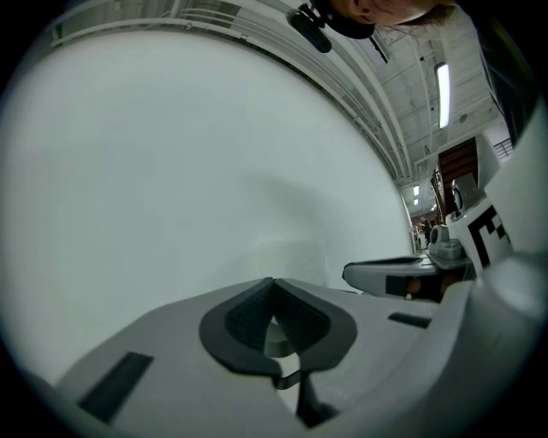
Length of the straight line joining point column 217, row 184 and point column 180, row 190 (millimeters)? -> Measured in 3D, the distance from point column 217, row 184 to point column 180, row 190 is 59 mm.
Calculate the distance from point column 172, row 147 to point column 266, row 128. Use millimeters. -> A straight line from point column 172, row 147 to point column 266, row 128 would be 228 mm long.
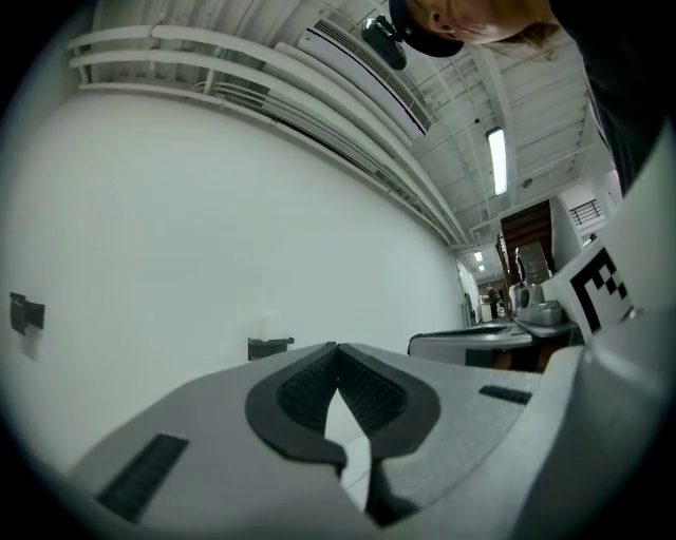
Length of the straight line joining point column 345, row 287 and point column 475, row 239 (millimeters)? -> Measured in 3D, the distance from point column 345, row 287 to point column 475, row 239 is 3979 mm.
Calculate the distance from point column 324, row 328 to point column 485, row 278. Use millimeters. -> A straight line from point column 324, row 328 to point column 485, row 278 would be 5452 mm long.
